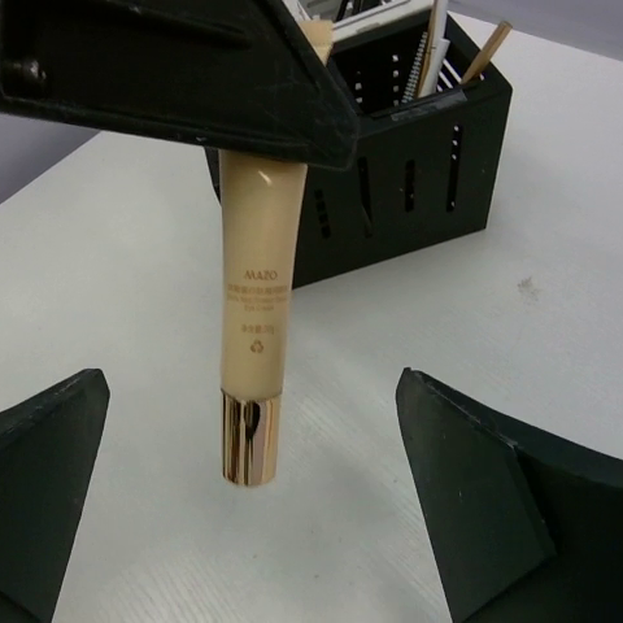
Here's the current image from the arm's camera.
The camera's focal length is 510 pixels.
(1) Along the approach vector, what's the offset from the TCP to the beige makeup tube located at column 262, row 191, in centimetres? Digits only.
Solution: 2.5
